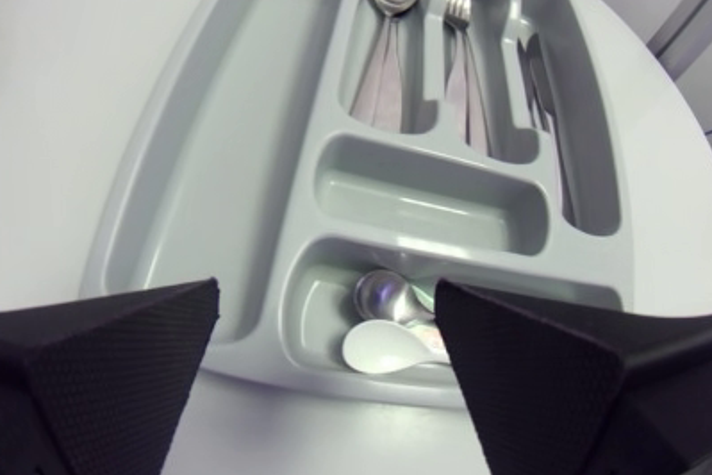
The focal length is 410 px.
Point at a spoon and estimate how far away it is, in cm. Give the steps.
Position in the image: (386, 297)
Endpoints: (391, 320), (398, 276)
Size in pixels = sqrt((398 - 391)**2 + (320 - 276)**2) = 45 px
Real size ~ 2.2 cm
Distance = focal length * real size / size in pixels = 410 * 2.2 / 45 = 20.0 cm
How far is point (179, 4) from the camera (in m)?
0.290
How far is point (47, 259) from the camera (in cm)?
18.3
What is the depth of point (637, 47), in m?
0.396
